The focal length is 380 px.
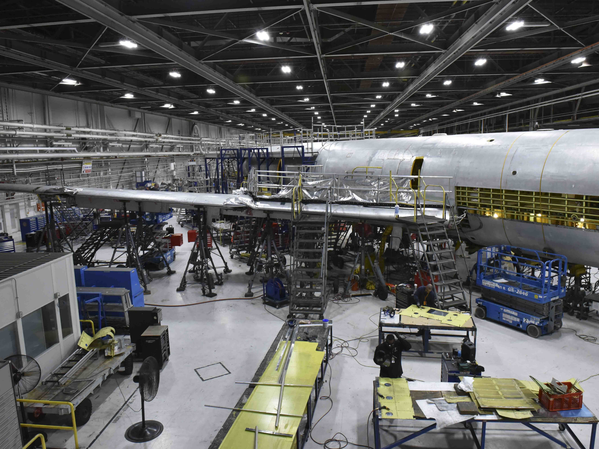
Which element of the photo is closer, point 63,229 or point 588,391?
point 588,391

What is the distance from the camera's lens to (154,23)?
1169 cm

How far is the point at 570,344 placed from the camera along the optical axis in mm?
11076

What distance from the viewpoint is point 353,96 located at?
27106 millimetres

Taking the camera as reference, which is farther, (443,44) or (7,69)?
(7,69)

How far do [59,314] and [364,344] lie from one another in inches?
322

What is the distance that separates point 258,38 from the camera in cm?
1506

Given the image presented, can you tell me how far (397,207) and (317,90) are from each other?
14.6 m

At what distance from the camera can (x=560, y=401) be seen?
21.3ft

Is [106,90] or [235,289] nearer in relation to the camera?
[235,289]

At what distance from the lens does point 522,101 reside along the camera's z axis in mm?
29692

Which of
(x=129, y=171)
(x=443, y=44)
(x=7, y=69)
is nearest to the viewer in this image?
(x=443, y=44)

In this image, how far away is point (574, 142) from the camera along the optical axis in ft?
38.4

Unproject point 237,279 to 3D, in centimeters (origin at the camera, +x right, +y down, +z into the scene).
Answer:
(-291, 257, 1777)

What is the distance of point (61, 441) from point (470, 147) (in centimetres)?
1487

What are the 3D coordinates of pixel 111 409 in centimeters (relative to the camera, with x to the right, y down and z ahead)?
(-422, 414, 857)

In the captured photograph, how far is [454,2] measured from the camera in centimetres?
1286

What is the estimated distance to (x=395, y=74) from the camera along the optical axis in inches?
771

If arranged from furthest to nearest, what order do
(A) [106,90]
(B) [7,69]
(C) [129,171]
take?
(C) [129,171] → (A) [106,90] → (B) [7,69]

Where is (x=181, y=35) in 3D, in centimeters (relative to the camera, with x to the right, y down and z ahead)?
(-467, -747, 1510)

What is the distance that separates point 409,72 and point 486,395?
17078mm

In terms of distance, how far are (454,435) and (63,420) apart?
8210 mm

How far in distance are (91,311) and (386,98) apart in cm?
2450
